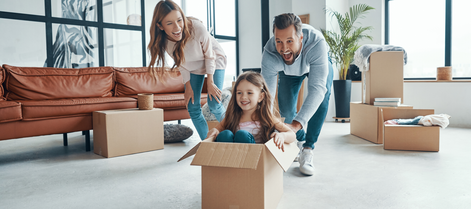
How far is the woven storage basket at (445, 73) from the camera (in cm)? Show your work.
Edge pixels: (436, 73), (452, 73)
Actual size ≈ 18.9 cm
Apparent size = 452 - 436 = 16 px
Focal length ≈ 290 px
Depth = focal length * actual size / apparent size = 290 * 18.9 / 16 = 342.6 cm
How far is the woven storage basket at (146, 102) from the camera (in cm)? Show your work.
Edge pixels: (145, 93), (145, 109)
Actual size ≈ 13.6 cm
Apparent size = 109 - 93 = 16 px
Depth = focal length * actual size / apparent size = 290 * 13.6 / 16 = 246.5 cm
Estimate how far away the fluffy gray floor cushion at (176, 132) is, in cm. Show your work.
Edge pixels: (163, 133), (193, 132)
Actual size ≈ 27.0 cm
Apparent size = sqrt((193 - 163)^2 + (133 - 132)^2) = 30 px
Depth = focal length * actual size / apparent size = 290 * 27.0 / 30 = 261.0 cm
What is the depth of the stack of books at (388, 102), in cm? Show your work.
Edge pixels: (373, 102), (400, 102)
Actual size ≈ 24.1 cm
Apparent size = 400 - 373 = 27 px
Depth = focal length * actual size / apparent size = 290 * 24.1 / 27 = 258.9 cm
